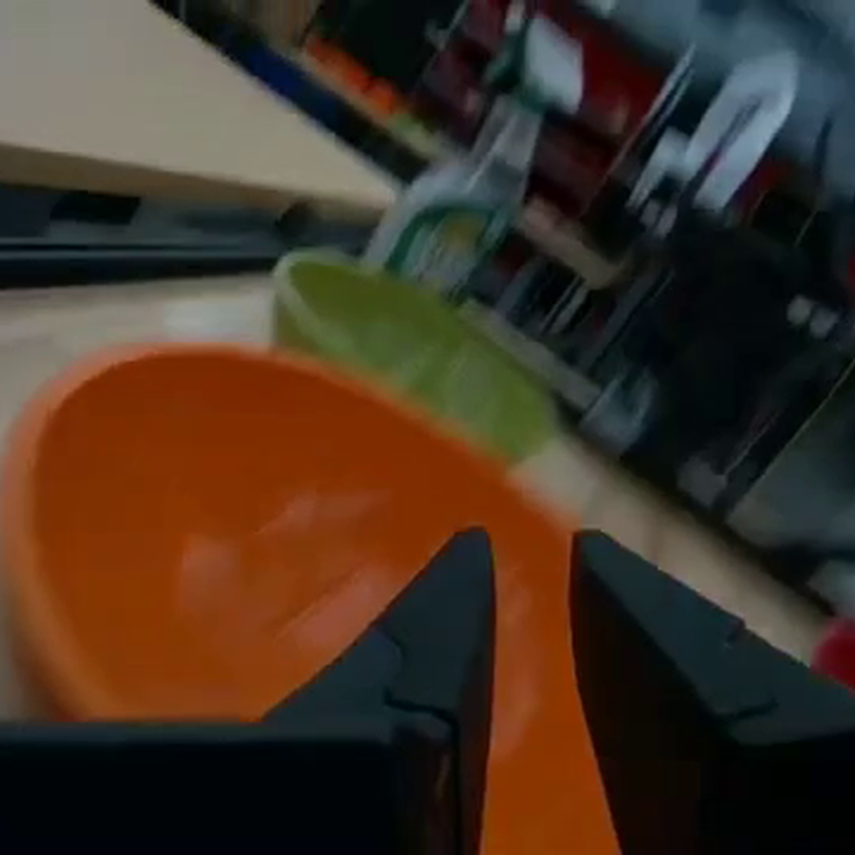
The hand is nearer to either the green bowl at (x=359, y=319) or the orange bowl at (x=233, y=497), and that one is the orange bowl.
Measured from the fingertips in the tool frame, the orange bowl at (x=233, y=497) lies 10.4 cm to the left, 6.8 cm down and 17.5 cm forward.
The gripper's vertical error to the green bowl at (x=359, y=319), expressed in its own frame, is 4.6 cm down.
